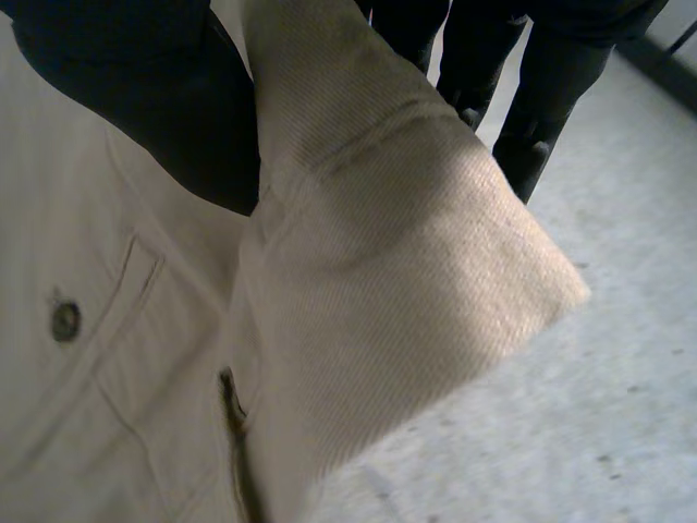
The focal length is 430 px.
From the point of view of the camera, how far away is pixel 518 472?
530 millimetres

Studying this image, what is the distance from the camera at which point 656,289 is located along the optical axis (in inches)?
28.88

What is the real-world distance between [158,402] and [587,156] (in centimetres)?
92.0

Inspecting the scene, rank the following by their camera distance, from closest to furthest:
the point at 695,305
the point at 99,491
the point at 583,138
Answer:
the point at 99,491 < the point at 695,305 < the point at 583,138

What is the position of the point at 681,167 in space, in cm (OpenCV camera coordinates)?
(73.4, -19.8, 92.6)

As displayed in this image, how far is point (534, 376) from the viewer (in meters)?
0.611

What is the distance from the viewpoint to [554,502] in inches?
20.35

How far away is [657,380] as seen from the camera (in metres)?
0.637

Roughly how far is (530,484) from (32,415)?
0.574m

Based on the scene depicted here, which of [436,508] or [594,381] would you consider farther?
[594,381]

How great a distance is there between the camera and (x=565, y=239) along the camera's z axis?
0.766 metres

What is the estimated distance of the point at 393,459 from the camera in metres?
0.504

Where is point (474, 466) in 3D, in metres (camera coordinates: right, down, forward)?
(0.159, 0.256, 0.522)

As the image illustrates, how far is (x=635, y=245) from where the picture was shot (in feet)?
2.566

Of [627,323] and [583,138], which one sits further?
[583,138]

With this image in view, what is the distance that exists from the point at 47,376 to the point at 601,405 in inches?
27.90

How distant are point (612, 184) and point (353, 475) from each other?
76.8cm
